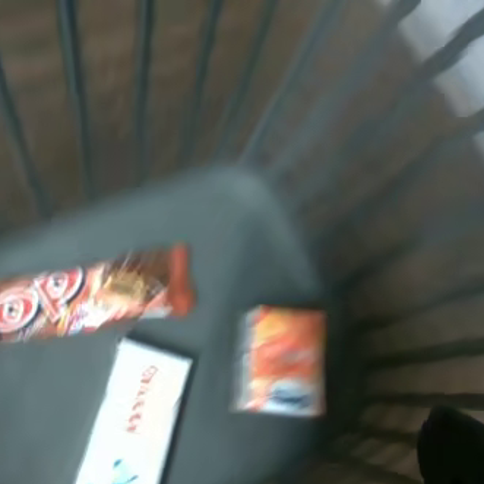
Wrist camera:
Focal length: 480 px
Would pushing the orange packet at <282, 358> away from the red Top bar send it rightward in this image?
Yes
If a hook dragged the red Top bar horizontally until it reached the nearer side edge of the picture, would it move left or right?
Left
